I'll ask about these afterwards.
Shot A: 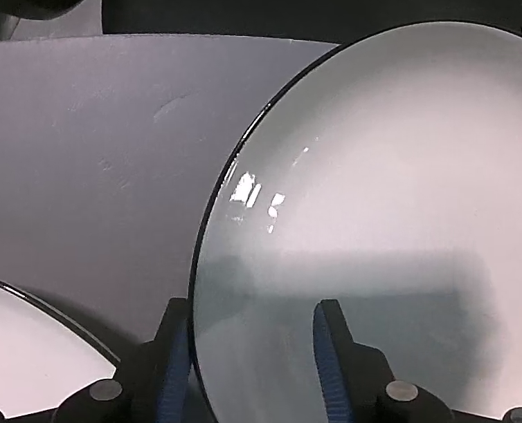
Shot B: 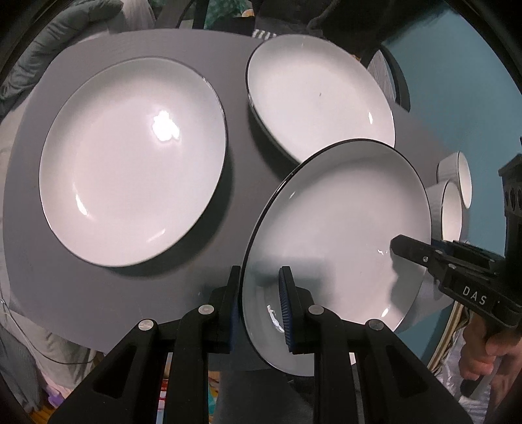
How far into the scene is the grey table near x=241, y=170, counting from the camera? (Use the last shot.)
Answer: Approx. 162 millimetres.
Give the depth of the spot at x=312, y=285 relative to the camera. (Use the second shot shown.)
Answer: Approx. 136 millimetres.
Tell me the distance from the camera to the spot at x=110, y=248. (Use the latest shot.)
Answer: Approx. 120 millimetres.
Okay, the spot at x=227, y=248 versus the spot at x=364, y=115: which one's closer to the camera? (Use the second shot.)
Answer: The spot at x=227, y=248.
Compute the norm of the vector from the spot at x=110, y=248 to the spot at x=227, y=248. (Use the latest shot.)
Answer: Approx. 96 millimetres.
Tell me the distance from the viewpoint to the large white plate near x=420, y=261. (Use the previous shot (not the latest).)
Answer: Approx. 136 millimetres.
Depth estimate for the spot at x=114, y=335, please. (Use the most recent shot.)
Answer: Approx. 132 millimetres.
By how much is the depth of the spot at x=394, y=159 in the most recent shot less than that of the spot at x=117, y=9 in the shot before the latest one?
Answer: 224 millimetres.
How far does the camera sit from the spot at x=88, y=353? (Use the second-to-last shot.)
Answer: Approx. 119 millimetres.
